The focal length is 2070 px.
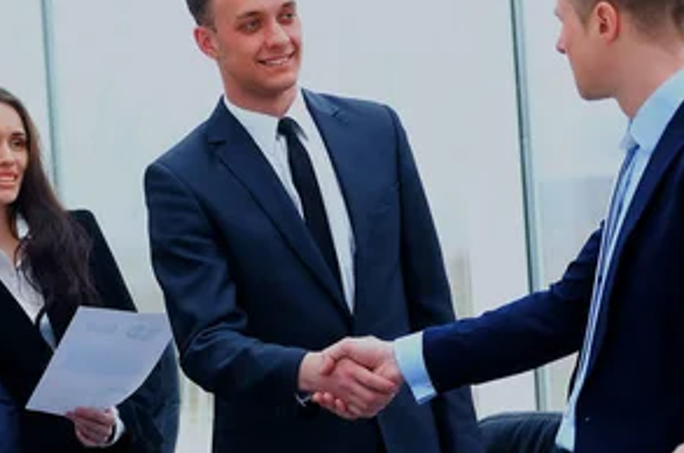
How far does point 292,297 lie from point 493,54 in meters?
4.27

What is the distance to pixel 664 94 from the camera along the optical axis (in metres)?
2.88

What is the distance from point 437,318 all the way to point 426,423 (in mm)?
201

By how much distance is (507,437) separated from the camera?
4347 millimetres

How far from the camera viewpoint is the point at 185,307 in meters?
3.54

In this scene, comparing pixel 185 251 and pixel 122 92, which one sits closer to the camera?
pixel 185 251

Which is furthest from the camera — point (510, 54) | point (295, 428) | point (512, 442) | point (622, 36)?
point (510, 54)

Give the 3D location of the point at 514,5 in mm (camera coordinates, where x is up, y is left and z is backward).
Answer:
(802, -628, -7589)

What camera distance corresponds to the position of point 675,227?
2.80m

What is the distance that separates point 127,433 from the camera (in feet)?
13.6

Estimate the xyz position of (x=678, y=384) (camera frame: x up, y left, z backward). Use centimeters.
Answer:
(-21, -45, -280)

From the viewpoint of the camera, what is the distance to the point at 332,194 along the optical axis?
142 inches

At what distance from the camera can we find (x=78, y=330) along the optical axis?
3525mm

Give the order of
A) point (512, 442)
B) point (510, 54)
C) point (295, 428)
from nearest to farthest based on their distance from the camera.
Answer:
1. point (295, 428)
2. point (512, 442)
3. point (510, 54)

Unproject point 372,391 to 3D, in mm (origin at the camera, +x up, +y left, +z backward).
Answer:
(-264, -49, -3319)

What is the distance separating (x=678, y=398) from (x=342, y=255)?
0.92 m

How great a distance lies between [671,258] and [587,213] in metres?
4.65

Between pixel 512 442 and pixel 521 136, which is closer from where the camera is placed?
pixel 512 442

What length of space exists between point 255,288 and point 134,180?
481 centimetres

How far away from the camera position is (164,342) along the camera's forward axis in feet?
11.9

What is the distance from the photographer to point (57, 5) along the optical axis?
8256 millimetres

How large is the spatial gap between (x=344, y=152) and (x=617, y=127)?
3669 millimetres

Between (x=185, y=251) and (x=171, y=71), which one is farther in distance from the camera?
(x=171, y=71)
